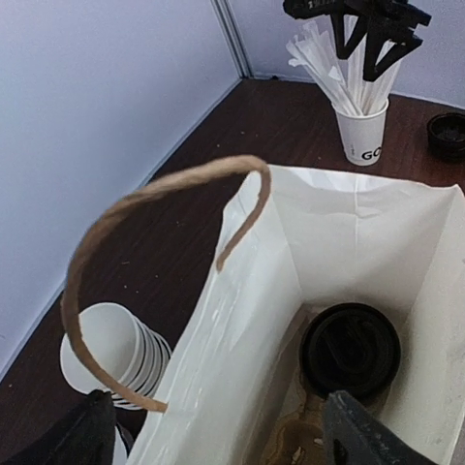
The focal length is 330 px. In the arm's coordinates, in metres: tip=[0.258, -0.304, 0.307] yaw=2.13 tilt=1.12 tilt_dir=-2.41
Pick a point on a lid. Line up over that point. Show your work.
Lid: pixel (350, 351)
Going straight down, the gripper lands at: (306, 441)
Offset right in the image ≈ 0.053 m
Offset up in the image ≈ 0.064 m
Image right, in the arm's axes = (cos(yaw), sin(yaw)) = (cos(2.13), sin(2.13)) = (-0.531, 0.848)
Image up, in the arm's axes = (-sin(yaw), cos(yaw)) = (-0.848, -0.531)
Move = offset right × image right + offset up × image up = 0.053 × (-0.531, 0.848) + 0.064 × (-0.848, -0.531) = (-0.082, 0.011) m
New position = tip + move = (0.258, -0.304) + (-0.082, 0.011) = (0.176, -0.293) m
Length of the move = √((-0.082)² + 0.011²) = 0.083 m
Lined up already (within 0.02 m)? 0.083 ≥ 0.02, so no
